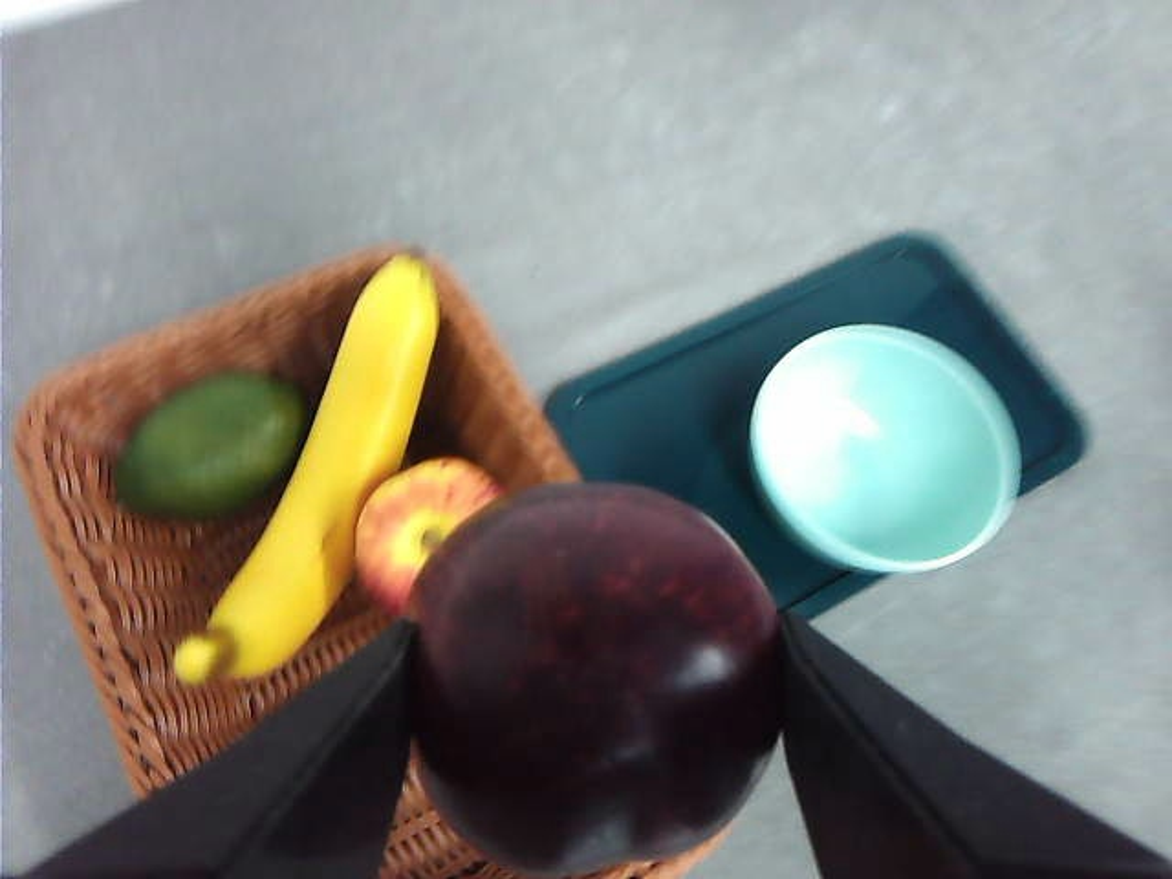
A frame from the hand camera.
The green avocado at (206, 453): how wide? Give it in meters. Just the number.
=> 0.055
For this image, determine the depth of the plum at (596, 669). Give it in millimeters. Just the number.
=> 103
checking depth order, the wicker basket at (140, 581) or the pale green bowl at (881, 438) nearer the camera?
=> wicker basket
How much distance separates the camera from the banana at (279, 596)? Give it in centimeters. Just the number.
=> 32.7
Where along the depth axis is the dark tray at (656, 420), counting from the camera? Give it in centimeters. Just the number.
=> 44.3
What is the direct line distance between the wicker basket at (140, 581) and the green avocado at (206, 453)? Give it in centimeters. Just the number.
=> 5.9
